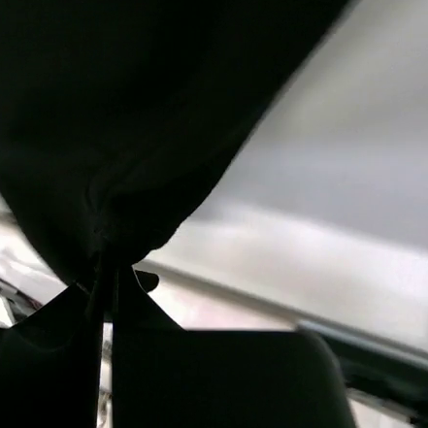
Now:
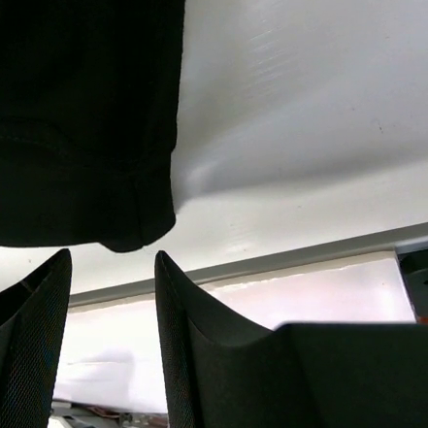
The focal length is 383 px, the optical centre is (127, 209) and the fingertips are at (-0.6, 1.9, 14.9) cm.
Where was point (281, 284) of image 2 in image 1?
[211, 304]
